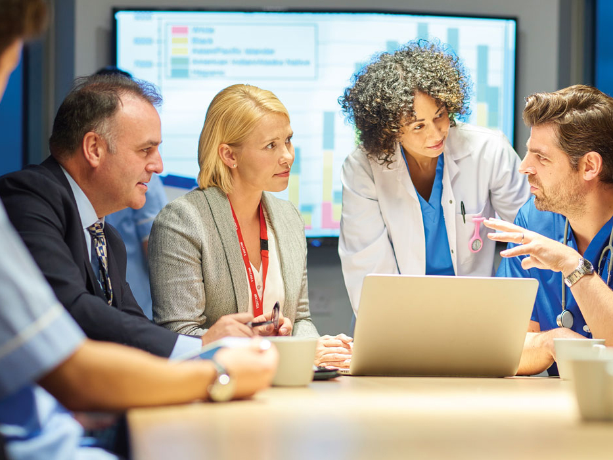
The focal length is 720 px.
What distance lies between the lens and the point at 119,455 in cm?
95

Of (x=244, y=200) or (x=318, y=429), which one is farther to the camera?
(x=244, y=200)

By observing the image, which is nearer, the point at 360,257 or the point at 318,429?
the point at 318,429

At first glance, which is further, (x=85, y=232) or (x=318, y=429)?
(x=85, y=232)

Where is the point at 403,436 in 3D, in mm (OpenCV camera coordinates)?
(118, 253, 883)

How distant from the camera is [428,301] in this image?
152 cm

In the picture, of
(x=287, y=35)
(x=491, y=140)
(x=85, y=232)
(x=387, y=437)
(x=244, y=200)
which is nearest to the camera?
(x=387, y=437)

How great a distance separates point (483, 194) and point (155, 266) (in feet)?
4.41

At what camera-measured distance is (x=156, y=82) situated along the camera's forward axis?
3.81 m

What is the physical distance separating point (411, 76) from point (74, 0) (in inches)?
79.3

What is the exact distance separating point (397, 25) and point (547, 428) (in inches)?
128

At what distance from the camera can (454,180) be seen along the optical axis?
9.43ft

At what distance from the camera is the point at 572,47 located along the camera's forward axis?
4.10 m

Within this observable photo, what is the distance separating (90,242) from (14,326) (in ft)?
3.84

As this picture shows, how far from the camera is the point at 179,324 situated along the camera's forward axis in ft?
6.97

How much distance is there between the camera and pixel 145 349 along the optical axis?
160cm

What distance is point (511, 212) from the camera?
9.37 ft

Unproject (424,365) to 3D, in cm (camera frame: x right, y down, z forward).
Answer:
(26, 30, 160)

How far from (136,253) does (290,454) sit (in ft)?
8.30

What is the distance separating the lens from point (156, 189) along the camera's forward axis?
3220 millimetres

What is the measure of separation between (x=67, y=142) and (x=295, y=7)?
223cm

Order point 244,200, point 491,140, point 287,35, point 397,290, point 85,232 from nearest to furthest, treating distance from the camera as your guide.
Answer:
1. point 397,290
2. point 85,232
3. point 244,200
4. point 491,140
5. point 287,35

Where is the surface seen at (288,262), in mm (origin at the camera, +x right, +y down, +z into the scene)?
(-60, 110, 2432)
